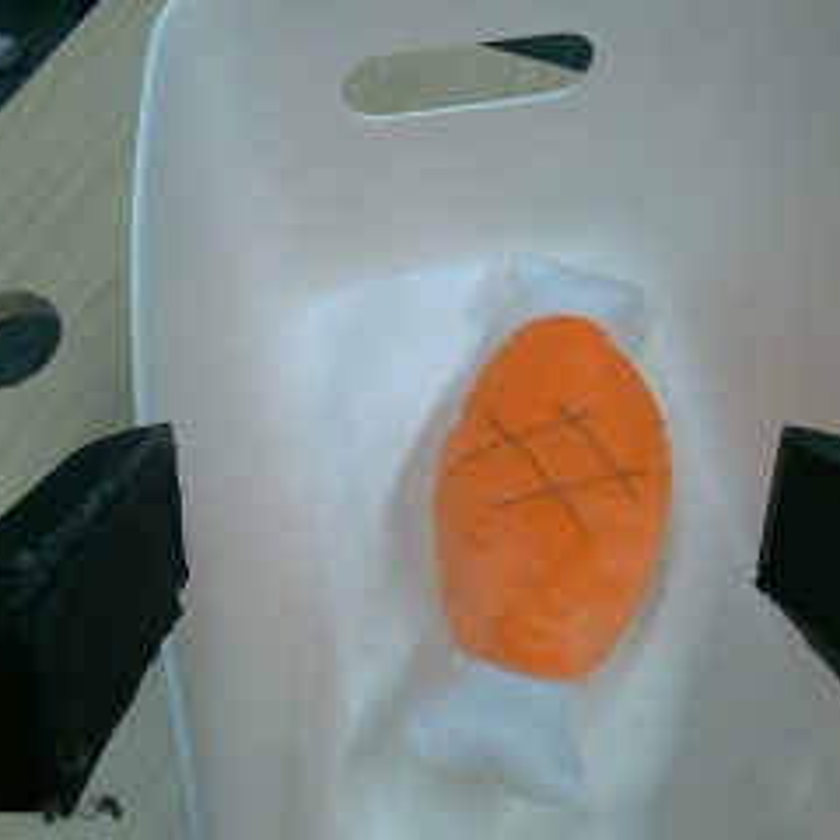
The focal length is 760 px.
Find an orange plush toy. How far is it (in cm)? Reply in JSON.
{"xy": [551, 491], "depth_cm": 23.4}
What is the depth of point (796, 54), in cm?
22.9
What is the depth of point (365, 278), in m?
0.32
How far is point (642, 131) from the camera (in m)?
0.28
